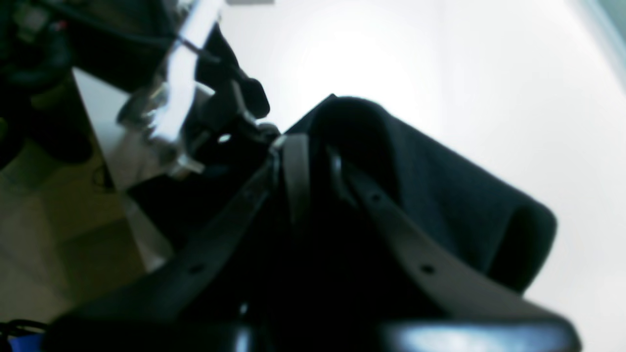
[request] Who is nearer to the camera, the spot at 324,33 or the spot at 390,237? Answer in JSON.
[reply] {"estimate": "spot at 390,237"}
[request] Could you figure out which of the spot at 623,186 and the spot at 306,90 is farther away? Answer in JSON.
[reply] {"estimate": "spot at 623,186"}
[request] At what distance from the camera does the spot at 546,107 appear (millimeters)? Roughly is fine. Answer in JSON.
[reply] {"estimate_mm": 322}
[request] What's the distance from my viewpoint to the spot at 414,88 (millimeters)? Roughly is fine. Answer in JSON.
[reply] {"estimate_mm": 294}
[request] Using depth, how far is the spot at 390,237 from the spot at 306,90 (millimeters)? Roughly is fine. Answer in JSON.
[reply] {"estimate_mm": 230}
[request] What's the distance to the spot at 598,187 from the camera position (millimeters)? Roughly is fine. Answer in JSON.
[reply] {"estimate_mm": 312}
